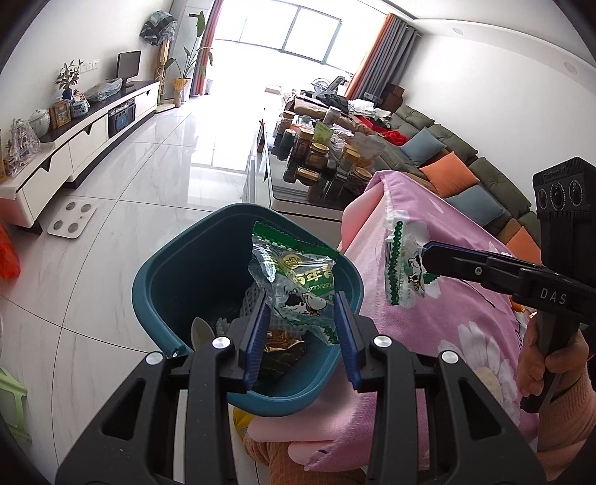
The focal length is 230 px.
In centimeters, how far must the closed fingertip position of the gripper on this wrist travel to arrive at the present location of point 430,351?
11.8

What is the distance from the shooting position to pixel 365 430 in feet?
0.323

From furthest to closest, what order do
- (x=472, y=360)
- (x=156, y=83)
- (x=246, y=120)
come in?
(x=246, y=120) → (x=156, y=83) → (x=472, y=360)

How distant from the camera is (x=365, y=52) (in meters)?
2.623

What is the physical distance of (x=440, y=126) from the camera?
6.571 ft

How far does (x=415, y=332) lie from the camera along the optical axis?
0.156 meters

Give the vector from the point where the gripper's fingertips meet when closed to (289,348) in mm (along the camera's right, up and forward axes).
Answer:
(-16, -108, 146)

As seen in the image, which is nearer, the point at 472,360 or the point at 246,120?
the point at 472,360

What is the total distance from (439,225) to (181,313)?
0.365m

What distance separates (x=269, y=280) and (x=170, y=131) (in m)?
2.338

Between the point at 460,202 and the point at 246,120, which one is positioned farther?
the point at 246,120

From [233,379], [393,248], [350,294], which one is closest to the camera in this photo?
[233,379]

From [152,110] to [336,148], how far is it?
2.262 metres

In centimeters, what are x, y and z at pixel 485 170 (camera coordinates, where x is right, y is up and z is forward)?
(162.0, 60.8, 147.2)

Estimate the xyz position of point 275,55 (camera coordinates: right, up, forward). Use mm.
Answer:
(-530, 3668, 3470)

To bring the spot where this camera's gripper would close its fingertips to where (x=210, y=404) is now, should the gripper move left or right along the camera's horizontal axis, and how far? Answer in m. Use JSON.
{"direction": "left", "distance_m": 0.025}

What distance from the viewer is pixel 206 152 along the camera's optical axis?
168.7 centimetres

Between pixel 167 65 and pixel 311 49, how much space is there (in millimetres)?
3048

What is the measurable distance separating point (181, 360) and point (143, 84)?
9.061ft

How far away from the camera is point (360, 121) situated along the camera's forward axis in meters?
2.396

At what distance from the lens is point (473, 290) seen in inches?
9.18

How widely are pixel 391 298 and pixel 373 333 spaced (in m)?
0.047

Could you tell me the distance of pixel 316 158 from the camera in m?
1.003

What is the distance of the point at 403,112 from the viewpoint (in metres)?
2.488

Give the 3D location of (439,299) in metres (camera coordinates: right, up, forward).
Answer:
(0.137, -0.060, 0.194)

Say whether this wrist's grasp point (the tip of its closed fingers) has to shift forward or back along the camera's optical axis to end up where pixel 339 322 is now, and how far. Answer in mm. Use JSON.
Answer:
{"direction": "back", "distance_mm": 30}
